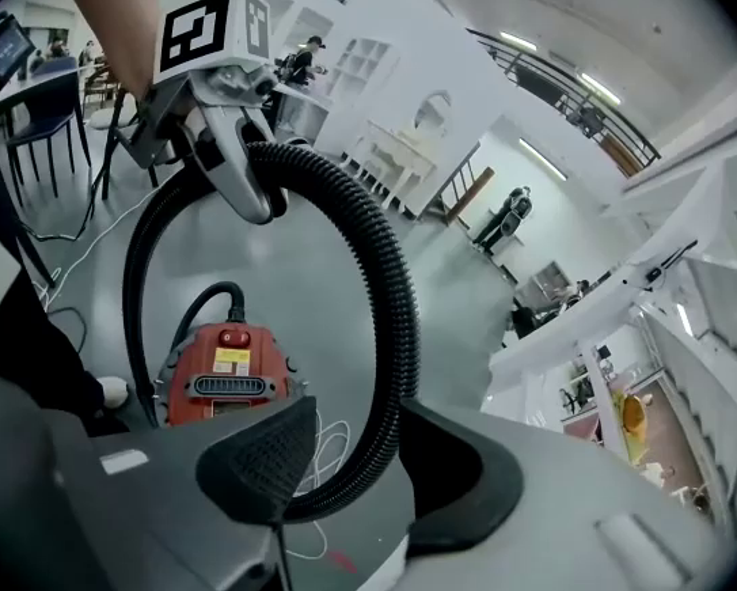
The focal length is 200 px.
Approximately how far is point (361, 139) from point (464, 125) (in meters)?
1.30

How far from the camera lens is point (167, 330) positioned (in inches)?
22.30

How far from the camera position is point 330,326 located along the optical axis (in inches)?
38.94

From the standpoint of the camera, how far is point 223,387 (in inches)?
9.85

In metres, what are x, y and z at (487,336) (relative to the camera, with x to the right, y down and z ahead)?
(1.165, 0.394, 1.842)

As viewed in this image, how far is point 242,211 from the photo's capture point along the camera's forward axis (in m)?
0.14

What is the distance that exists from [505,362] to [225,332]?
1739mm

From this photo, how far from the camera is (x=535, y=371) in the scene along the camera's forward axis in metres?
1.20

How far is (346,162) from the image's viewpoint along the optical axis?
2.58 m

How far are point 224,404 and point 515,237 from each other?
5.11 m

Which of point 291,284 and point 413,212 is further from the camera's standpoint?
point 413,212

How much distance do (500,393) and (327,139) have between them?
3736 millimetres

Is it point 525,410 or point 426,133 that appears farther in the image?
point 426,133

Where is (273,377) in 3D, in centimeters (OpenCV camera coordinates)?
(-17.0, 14.7, 33.4)

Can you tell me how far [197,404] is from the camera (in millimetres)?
237

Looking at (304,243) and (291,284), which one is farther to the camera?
(304,243)

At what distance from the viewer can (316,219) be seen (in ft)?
4.94
